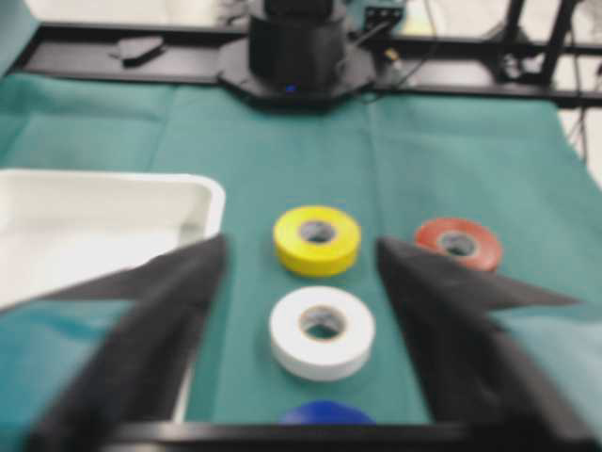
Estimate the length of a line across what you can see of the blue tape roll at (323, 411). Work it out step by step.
Real size ≈ 4.9 cm
Edge pixels: (287, 412), (363, 412)
Size in the image = 363 - 287 = 76 px
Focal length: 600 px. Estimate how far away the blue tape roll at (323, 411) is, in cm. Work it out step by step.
Distance = focal length × real size / size in the image = 600 × 4.9 / 76 = 38.7 cm
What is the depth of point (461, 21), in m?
2.476
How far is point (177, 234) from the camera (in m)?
0.543
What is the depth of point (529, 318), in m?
0.100
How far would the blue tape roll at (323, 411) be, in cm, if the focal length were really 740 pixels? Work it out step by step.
Distance = focal length × real size / size in the image = 740 × 4.9 / 76 = 47.7 cm
